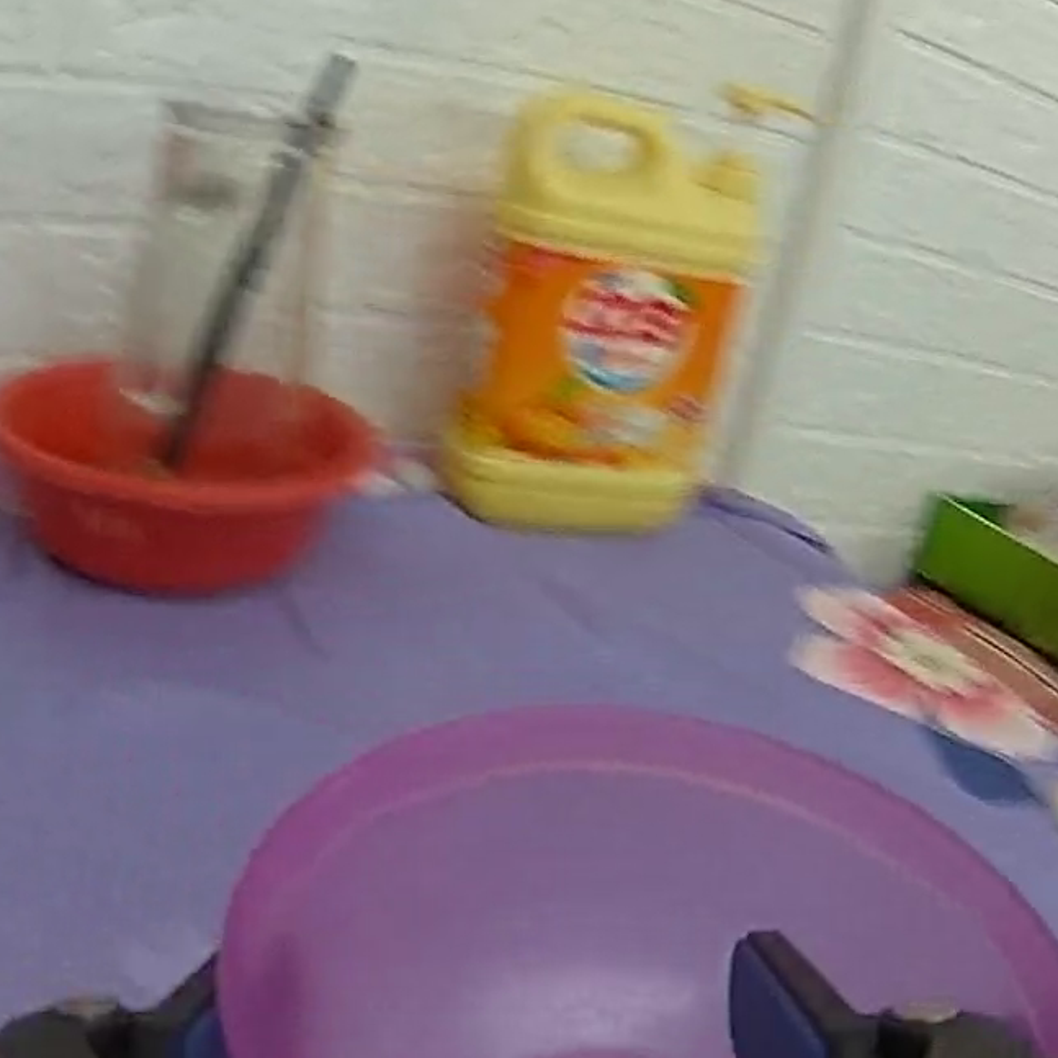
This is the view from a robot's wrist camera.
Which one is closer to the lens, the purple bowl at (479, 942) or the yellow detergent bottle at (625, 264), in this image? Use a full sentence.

Between the purple bowl at (479, 942) and the yellow detergent bottle at (625, 264), the one closer to the camera is the purple bowl.

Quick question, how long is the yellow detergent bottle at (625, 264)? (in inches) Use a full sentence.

The maximum extent of the yellow detergent bottle at (625, 264) is roughly 9.2 in.

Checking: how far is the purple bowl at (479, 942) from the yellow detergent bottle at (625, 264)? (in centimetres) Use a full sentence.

Measured point to point, the purple bowl at (479, 942) and the yellow detergent bottle at (625, 264) are 49.8 cm apart.

